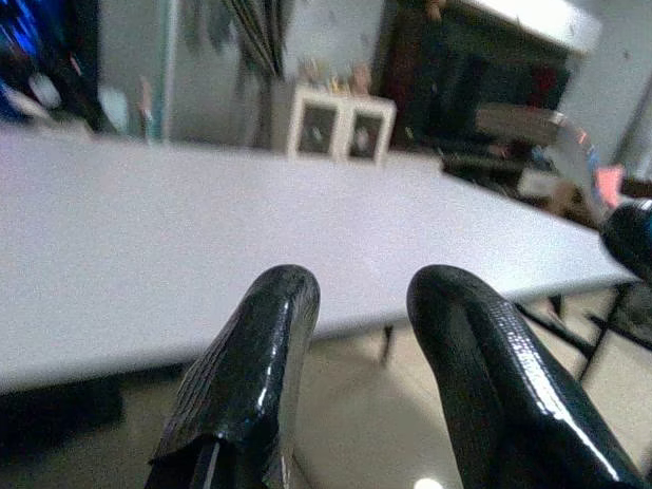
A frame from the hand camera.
### Need depth of the spot at (416, 297) from the camera. I need it in m. Digits only.
0.093

### Please estimate how far the spot at (470, 335) lies from the spot at (63, 79). I need it in m. Digits only.
1.207

### Could you estimate how far the spot at (596, 341) is from the camera in m? Digits only.
0.854

### The spot at (470, 335) — depth in m? Digits only.
0.071

### What depth would a depth sensor at the camera report for the spot at (501, 373) in m? Digits only.
0.062

### Compared with the spot at (92, 63), is the spot at (42, 374) farther from the camera?
nope

### how far away is the spot at (63, 79) from the camera in this shot
I need it in m. Digits only.
1.012

